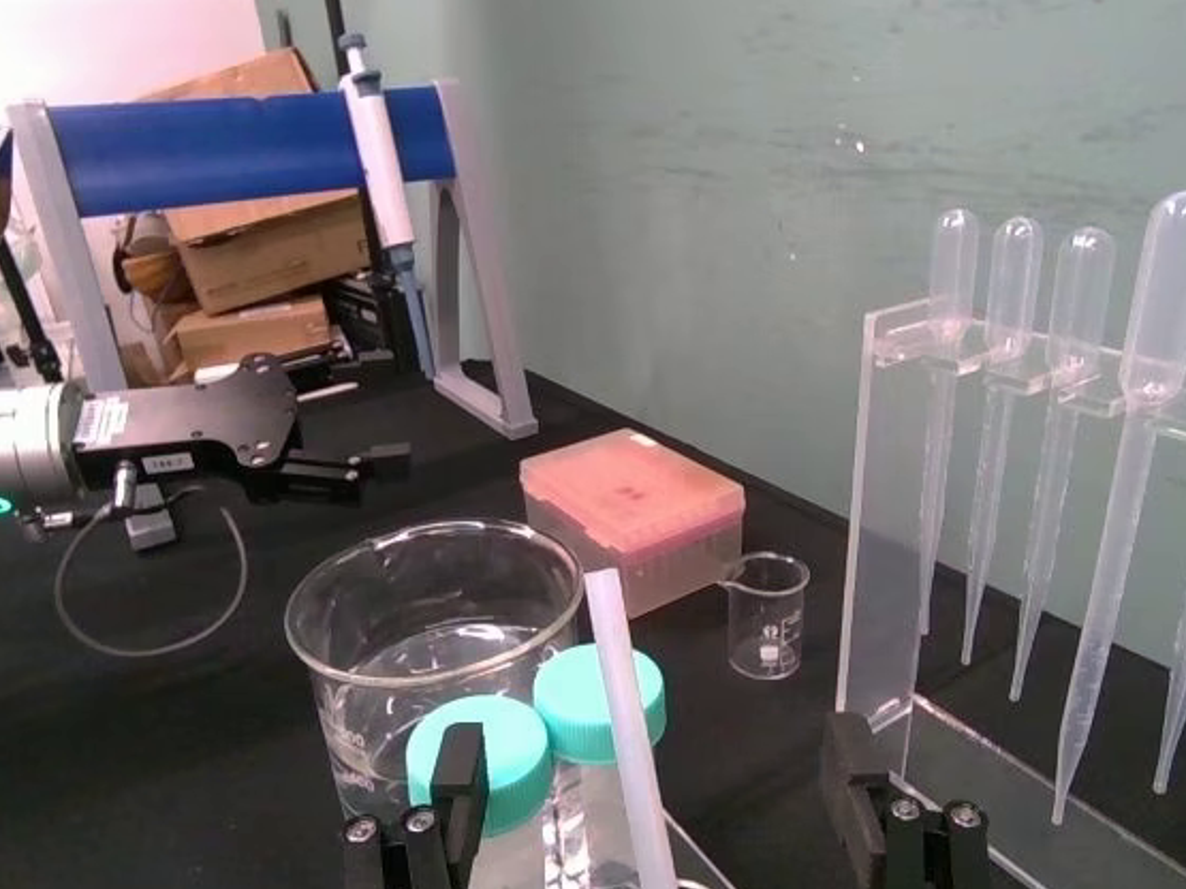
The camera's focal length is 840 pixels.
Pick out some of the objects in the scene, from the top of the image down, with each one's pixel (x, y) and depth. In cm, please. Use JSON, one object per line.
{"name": "cardboard box", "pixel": [278, 71], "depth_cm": 163.4}
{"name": "plastic transfer pipette", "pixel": [956, 231], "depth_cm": 26.1}
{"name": "plastic transfer pipette", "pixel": [1018, 244], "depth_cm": 24.2}
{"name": "plastic transfer pipette", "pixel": [1086, 259], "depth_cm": 22.2}
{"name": "cardboard box", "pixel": [266, 261], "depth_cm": 178.0}
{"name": "cardboard box", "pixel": [300, 325], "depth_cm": 176.3}
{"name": "small glass beaker", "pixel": [763, 588], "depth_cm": 41.7}
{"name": "small glass beaker", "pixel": [409, 622], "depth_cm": 30.9}

